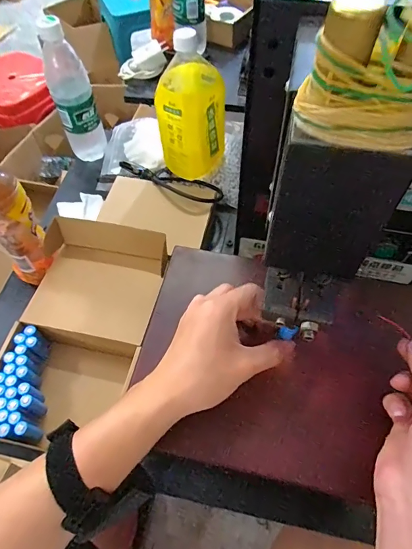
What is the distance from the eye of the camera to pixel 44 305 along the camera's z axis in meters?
0.49

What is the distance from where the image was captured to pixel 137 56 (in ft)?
2.53

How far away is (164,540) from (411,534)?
918 millimetres

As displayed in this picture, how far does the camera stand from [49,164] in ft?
3.86

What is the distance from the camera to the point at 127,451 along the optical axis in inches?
11.21

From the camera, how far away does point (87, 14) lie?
204.1 centimetres

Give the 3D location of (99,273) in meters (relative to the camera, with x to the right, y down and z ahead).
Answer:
(-0.146, -0.002, 0.513)

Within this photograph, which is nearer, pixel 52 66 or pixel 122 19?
pixel 52 66

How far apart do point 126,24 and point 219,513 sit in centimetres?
181.0

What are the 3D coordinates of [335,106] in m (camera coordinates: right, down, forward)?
(0.060, -0.077, 0.173)

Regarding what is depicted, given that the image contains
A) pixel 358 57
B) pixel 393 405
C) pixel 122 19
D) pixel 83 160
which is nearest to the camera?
pixel 358 57

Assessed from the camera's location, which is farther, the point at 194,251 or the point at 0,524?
the point at 194,251

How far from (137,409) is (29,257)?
31.7 cm

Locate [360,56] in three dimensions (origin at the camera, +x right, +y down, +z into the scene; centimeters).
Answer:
(6.5, -9.1, 15.7)

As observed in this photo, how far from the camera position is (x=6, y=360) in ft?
1.46

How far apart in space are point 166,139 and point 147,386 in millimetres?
396

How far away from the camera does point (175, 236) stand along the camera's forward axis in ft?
1.76

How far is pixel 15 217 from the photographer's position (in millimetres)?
446

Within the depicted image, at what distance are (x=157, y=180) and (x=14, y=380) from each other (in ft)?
1.15

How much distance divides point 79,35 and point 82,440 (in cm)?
183.6

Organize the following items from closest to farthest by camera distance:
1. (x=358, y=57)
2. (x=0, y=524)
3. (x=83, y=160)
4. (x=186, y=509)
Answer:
(x=358, y=57) → (x=0, y=524) → (x=83, y=160) → (x=186, y=509)

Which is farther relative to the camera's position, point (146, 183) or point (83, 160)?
point (83, 160)

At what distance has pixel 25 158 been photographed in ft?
3.90
